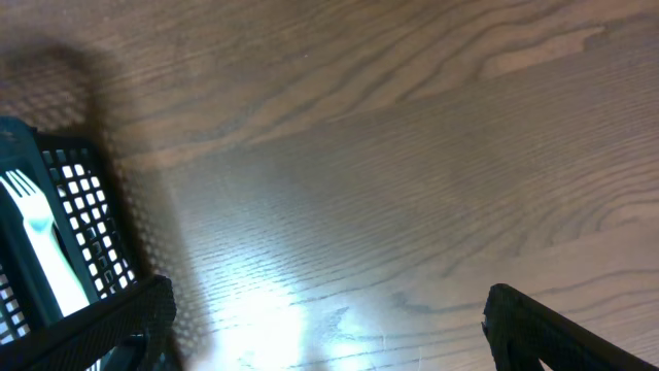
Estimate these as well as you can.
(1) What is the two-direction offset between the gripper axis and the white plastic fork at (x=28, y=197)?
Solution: 255 mm left; 56 mm down
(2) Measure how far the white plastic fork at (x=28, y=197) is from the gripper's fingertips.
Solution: 316 mm
